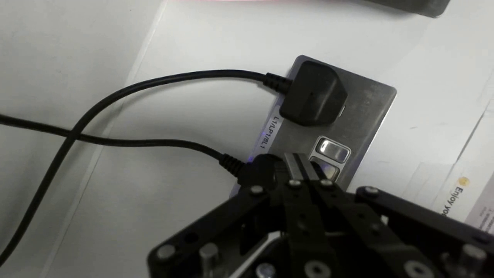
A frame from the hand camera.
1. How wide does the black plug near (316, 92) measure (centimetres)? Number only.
4.3
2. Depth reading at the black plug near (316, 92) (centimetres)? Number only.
20.0
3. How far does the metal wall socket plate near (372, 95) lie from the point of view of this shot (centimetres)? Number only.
21.0
